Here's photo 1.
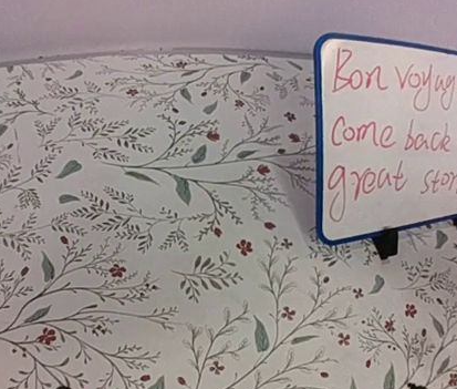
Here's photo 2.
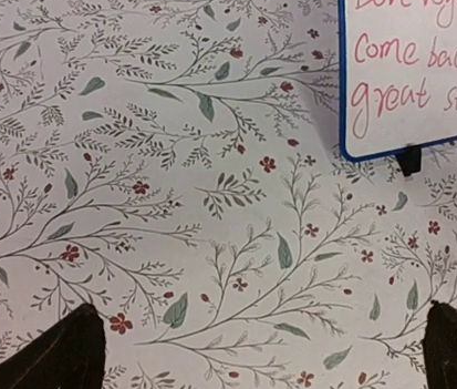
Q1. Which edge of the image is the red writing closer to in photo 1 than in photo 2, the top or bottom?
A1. bottom

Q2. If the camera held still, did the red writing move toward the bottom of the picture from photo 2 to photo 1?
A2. yes

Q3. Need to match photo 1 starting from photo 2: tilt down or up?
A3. up

